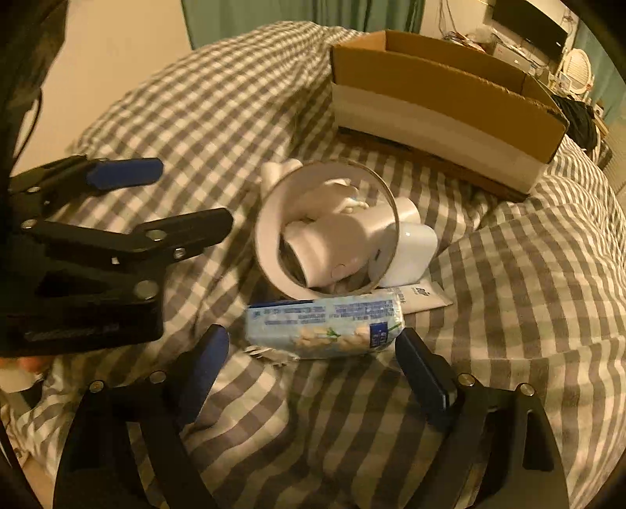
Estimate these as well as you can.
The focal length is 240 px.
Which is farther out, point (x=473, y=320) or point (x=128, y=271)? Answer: point (x=473, y=320)
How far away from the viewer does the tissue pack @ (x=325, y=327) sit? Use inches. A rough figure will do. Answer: 4
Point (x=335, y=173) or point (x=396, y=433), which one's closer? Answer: point (x=396, y=433)
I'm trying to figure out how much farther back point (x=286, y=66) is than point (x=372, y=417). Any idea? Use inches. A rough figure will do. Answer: 7
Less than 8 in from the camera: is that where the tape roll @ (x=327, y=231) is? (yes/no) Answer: Yes
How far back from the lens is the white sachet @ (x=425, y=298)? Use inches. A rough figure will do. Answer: 5
